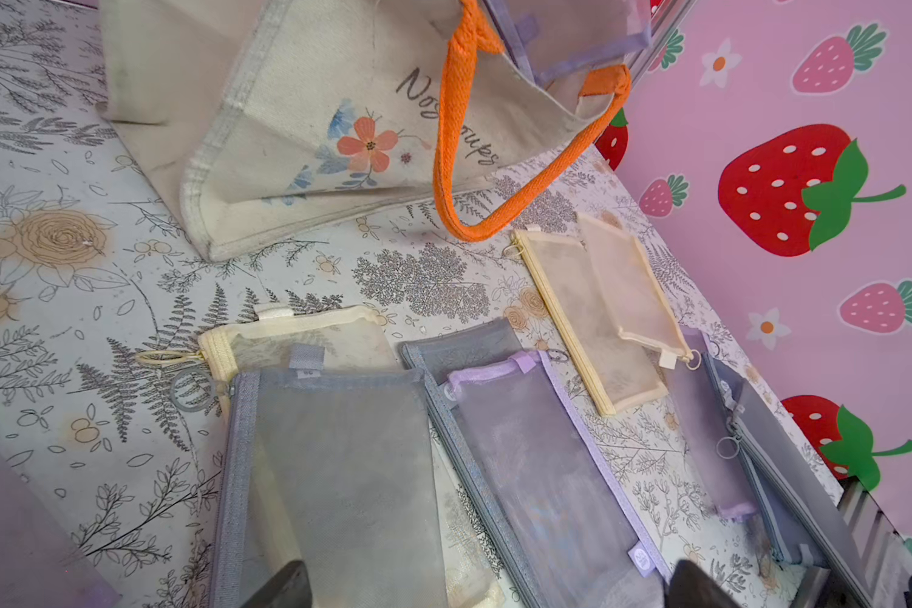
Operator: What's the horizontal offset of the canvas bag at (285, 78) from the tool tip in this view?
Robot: Left: 4.6 in
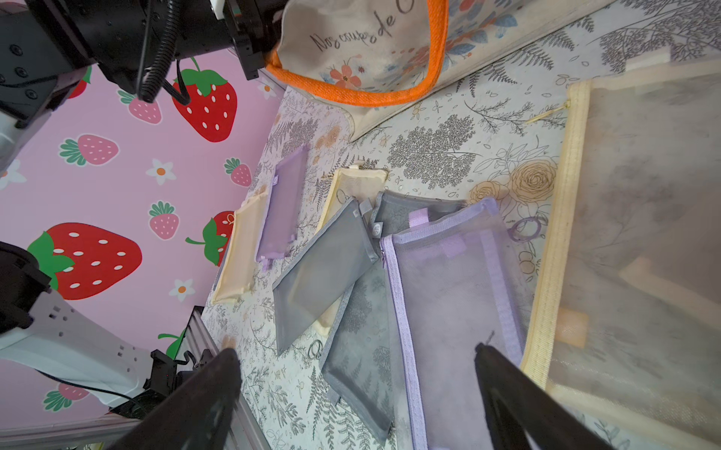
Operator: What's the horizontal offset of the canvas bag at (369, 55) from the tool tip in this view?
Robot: Right: 0.4 in
